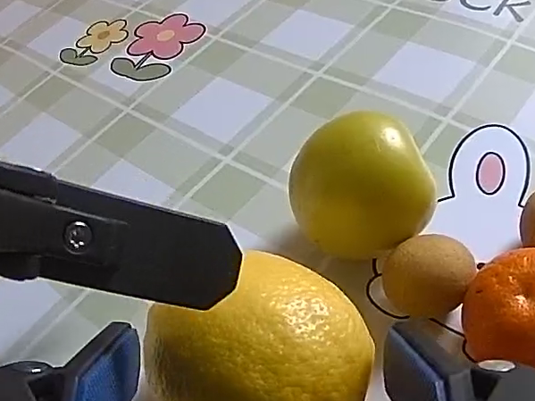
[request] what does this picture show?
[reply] a robot gripper is right by a yellow lemon, with other fruit nearby on a checkered cloth with cartoon drawings.
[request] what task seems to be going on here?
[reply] picking up a piece of fruit
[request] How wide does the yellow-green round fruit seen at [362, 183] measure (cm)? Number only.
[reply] 4.5
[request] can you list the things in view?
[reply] a lemon, a yellow-green round fruit, a mandarin, small brown round fruits, a patterned tablecloth and parts of a gripper.
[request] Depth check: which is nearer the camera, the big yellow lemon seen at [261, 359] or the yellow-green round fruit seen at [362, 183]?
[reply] big yellow lemon
